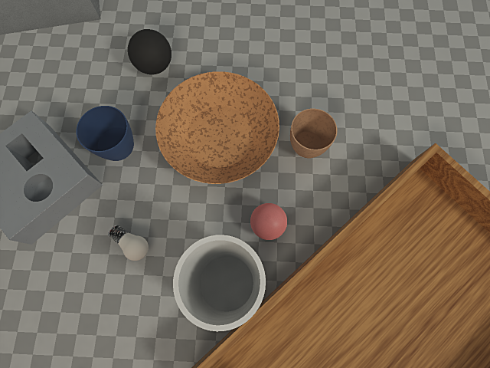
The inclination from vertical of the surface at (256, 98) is 43°.
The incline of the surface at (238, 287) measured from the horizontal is 0°.
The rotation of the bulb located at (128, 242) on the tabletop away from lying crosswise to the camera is 36°.
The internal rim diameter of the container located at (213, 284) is 67mm.
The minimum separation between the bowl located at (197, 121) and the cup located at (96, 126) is 30mm.
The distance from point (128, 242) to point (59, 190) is 98mm.
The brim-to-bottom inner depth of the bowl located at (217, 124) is 32mm.
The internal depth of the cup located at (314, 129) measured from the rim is 44mm.
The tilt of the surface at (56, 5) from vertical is 0°.
